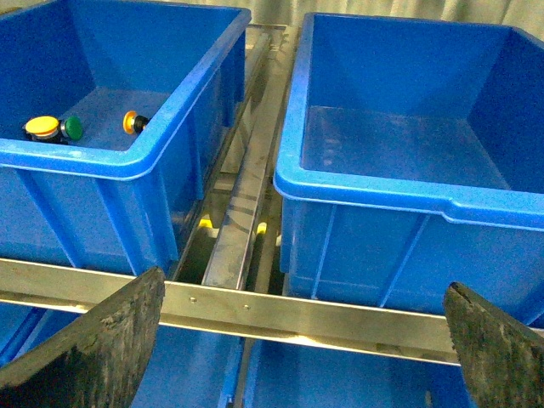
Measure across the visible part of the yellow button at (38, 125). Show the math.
Physical size: about 4.4 cm
Edge pixels: (25, 125), (57, 125)
Size in pixels = 57 - 25 = 32 px
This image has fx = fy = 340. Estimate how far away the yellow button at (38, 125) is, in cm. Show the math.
Distance from the camera = focal length * physical size / size in pixels = 340 * 4.4 / 32 = 46.8 cm
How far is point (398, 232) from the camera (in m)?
0.254
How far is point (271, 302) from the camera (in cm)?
30.2
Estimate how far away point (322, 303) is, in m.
0.293
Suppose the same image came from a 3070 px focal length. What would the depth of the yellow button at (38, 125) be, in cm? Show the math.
Distance from the camera = focal length * physical size / size in pixels = 3070 * 4.4 / 32 = 422.1 cm
